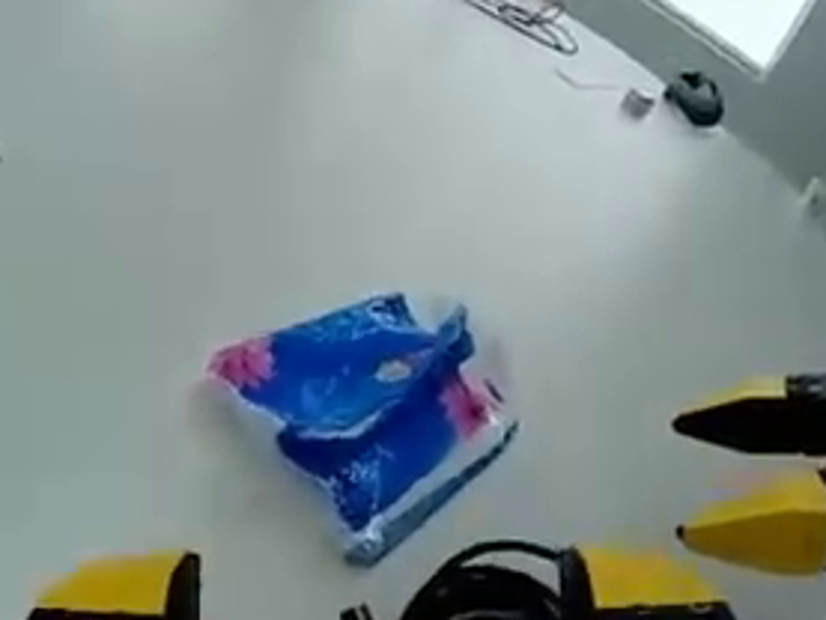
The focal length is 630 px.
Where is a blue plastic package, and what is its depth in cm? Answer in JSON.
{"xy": [380, 397], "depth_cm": 27.8}
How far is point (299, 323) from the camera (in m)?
0.304
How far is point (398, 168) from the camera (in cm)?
49.7
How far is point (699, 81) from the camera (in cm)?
129.8
